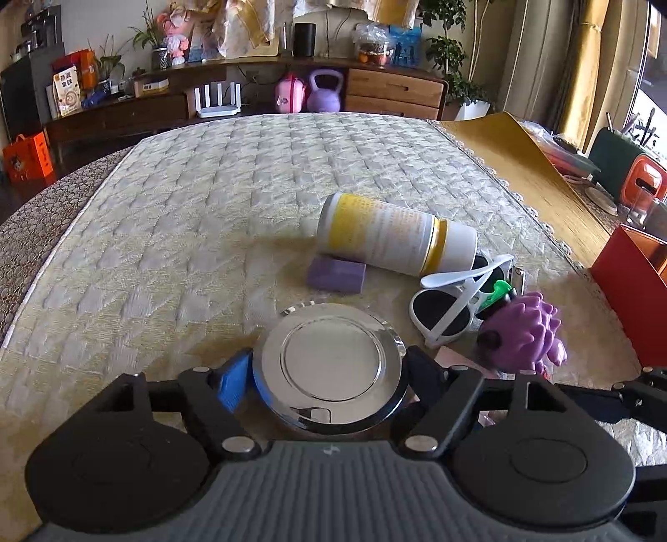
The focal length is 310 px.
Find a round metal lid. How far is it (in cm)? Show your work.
Location: (327, 369)
Edges: (253, 361), (405, 376)
Apparent span = √((405 − 253)² + (376 − 361)²) = 153 px
Physical span ≈ 6.9 cm
Depth = focal length × physical span / apparent span = 310 × 6.9 / 153 = 14.0 cm
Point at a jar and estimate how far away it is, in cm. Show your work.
Location: (357, 228)
Edges: (319, 219), (474, 257)
Apparent span = √((474 − 319)² + (257 − 219)²) = 160 px
Physical span ≈ 10.6 cm
Depth = focal length × physical span / apparent span = 310 × 10.6 / 160 = 20.5 cm
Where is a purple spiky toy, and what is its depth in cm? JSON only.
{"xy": [517, 335], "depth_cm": 14.5}
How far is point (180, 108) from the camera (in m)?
1.380
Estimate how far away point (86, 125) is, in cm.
132.3
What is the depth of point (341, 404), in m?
0.122
